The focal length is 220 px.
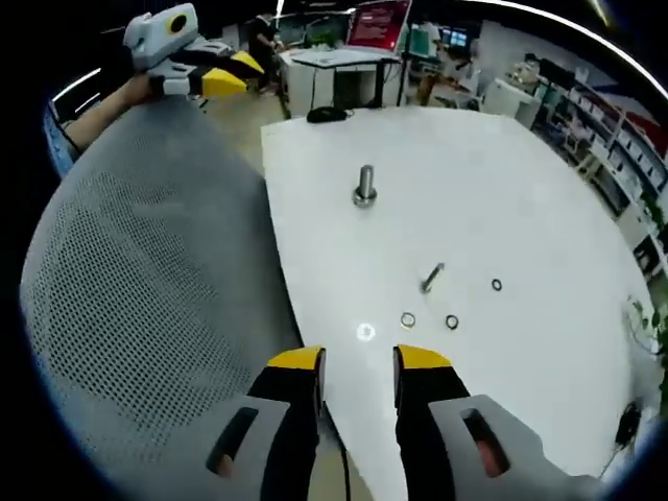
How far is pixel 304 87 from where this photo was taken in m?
1.81

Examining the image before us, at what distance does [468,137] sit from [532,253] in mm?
420

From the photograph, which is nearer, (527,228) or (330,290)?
(330,290)

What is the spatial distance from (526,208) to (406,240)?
0.33 metres

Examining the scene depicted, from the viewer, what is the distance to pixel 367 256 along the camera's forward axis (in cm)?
29.7

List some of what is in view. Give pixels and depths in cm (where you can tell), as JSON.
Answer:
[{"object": "stud", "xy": [364, 185], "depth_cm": 32.0}, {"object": "counter", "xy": [543, 188]}, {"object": "loose bolt", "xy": [433, 277], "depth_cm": 24.2}, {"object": "pale washer", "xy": [364, 332], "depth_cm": 23.9}]

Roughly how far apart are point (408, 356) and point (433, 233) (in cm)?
26.4

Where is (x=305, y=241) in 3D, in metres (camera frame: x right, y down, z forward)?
(-0.063, -0.012, 0.308)

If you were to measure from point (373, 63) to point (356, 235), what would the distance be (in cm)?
58.6

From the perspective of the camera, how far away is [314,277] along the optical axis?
0.910 ft

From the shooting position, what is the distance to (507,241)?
0.32m

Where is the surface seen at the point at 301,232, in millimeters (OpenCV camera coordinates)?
(-72, -26, 318)

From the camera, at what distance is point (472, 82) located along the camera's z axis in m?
1.54

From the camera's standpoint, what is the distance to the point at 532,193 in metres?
0.41

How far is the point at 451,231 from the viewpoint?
32.6cm

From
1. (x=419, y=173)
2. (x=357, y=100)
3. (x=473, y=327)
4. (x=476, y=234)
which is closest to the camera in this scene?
(x=473, y=327)

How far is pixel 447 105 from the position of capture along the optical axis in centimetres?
194.1

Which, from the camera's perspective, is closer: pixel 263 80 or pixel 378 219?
pixel 378 219
